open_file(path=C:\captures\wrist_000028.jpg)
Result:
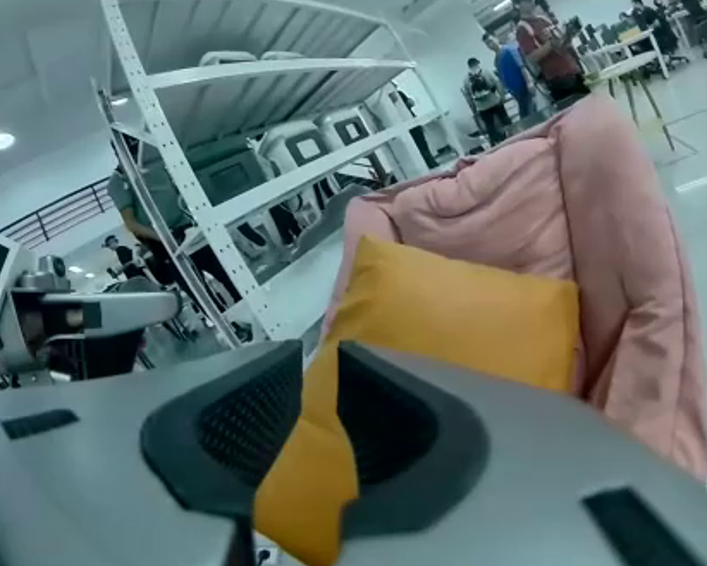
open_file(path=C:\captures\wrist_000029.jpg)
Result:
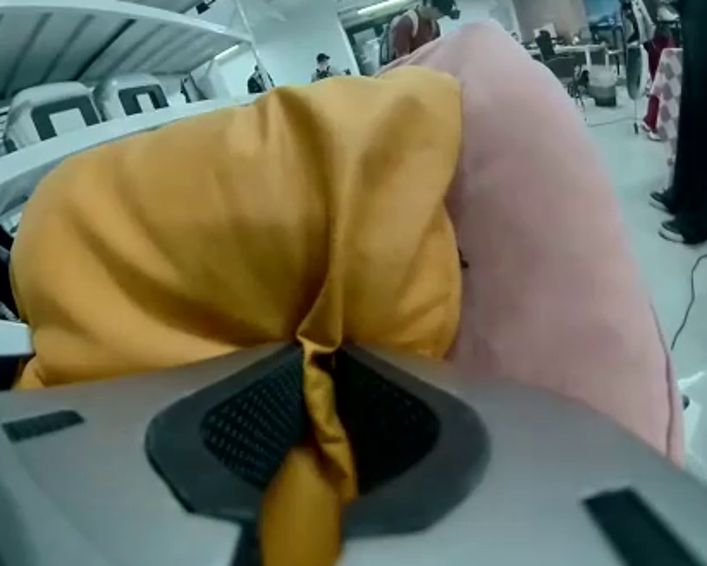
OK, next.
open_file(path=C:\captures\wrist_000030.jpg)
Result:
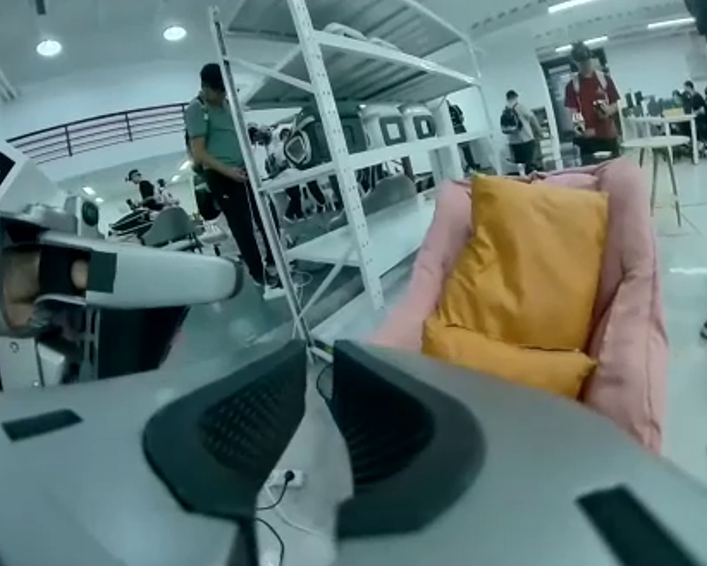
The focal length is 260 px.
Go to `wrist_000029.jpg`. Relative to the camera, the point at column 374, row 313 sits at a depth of 11.5 centimeters.
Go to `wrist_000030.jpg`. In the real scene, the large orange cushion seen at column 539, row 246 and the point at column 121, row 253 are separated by 71.2 centimeters, point to point.
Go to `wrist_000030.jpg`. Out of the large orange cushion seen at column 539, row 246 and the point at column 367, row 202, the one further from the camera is the point at column 367, row 202.
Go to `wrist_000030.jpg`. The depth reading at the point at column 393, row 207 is 182.9 centimeters.
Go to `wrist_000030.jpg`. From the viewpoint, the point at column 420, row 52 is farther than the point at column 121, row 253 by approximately 163.7 centimeters.
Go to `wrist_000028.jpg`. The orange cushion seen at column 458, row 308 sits 36.0 centimeters from the camera.
